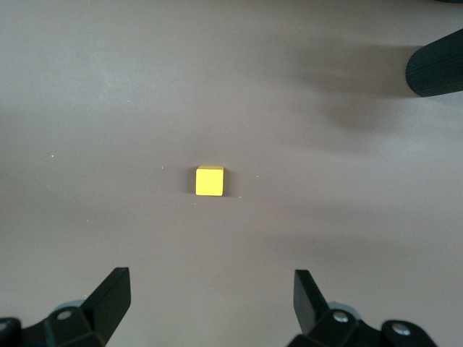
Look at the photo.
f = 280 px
vertical aim offset for the yellow block, gripper frame (mm)	up 15
the yellow block L-R distance from jaws (mm)	left 28
gripper advance to level with the yellow block (mm)	356
